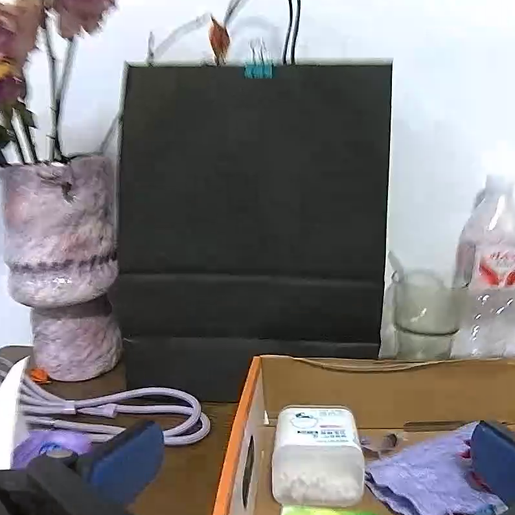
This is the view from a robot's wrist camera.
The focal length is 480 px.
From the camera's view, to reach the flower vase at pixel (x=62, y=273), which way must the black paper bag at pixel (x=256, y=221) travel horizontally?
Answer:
Left.
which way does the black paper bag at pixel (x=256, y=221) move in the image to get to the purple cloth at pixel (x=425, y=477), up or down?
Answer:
Down.
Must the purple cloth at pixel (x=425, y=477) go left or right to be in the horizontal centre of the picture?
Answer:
Left.
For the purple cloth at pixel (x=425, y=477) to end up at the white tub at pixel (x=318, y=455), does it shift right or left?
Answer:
Left.
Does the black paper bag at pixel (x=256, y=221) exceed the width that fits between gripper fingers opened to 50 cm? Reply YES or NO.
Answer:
NO.
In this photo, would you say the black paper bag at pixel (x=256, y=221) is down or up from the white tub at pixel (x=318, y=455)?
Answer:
Up.
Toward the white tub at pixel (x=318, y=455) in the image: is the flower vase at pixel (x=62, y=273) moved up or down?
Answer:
Down.
